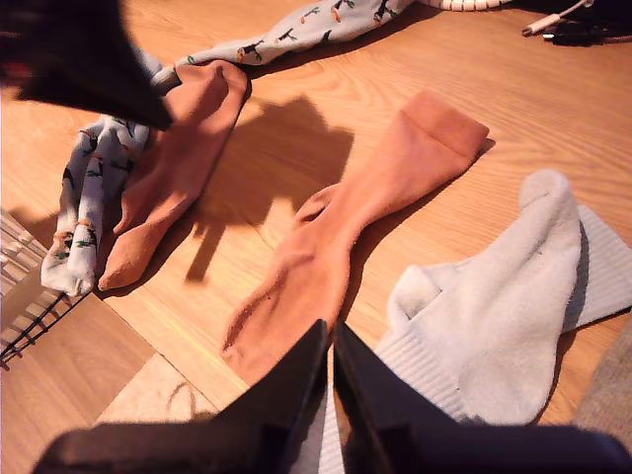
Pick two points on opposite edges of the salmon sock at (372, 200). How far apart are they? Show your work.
True size ≈ 24.1 cm
Endpoints: (231, 366), (453, 107)
Apparent size = sqrt((453 - 231)^2 + (366 - 107)^2) = 341 px
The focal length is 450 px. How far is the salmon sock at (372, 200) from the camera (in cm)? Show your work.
Depth = focal length * true size / apparent size = 450 * 24.1 / 341 = 31.8 cm
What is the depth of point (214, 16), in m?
0.536
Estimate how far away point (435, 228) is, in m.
0.319
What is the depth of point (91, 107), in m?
0.260
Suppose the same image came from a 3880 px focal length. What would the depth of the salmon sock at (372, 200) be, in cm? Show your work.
Depth = focal length * true size / apparent size = 3880 * 24.1 / 341 = 274.2 cm
